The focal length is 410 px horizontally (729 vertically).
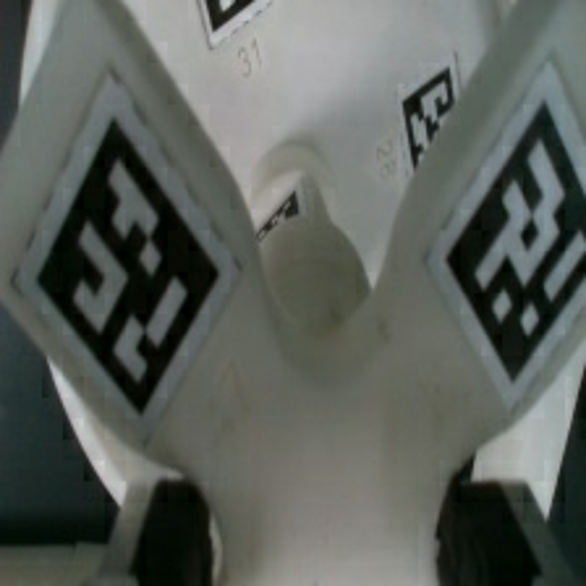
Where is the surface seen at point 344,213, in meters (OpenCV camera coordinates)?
(0.020, -0.018, 0.175)

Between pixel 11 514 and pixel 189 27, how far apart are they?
6.07 inches

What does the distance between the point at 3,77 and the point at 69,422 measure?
0.09 metres

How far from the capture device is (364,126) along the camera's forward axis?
16.8 cm

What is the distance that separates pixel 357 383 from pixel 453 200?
2.2 cm

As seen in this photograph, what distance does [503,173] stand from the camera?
5.9cm

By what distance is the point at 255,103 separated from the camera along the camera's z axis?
162mm

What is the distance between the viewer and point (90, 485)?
0.20 m

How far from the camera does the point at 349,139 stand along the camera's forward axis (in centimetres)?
16.8

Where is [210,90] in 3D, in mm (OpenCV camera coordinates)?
(-33, -43, 159)

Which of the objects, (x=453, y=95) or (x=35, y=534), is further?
(x=35, y=534)

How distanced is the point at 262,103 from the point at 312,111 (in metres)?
0.02

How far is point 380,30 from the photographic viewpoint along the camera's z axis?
0.16 meters

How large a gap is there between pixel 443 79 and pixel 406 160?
0.02 metres

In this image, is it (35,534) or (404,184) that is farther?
(35,534)

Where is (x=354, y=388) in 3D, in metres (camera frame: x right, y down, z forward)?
(0.009, 0.009, 0.068)

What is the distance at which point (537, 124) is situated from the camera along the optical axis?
58mm

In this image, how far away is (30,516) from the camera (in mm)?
196

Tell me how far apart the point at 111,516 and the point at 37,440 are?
0.125 feet

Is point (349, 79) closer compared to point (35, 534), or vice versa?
point (349, 79)

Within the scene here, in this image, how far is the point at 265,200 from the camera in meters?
0.15
